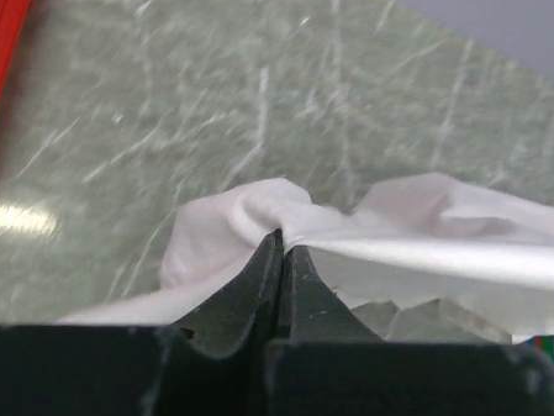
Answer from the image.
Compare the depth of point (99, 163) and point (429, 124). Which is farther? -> point (429, 124)
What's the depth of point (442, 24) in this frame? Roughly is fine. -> 0.67m
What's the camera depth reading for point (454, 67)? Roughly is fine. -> 0.67m
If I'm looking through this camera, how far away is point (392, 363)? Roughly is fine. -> 0.03m
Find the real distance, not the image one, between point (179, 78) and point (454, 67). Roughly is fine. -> 0.40m
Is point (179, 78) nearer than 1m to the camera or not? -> yes
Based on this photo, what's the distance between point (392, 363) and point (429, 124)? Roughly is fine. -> 0.65m
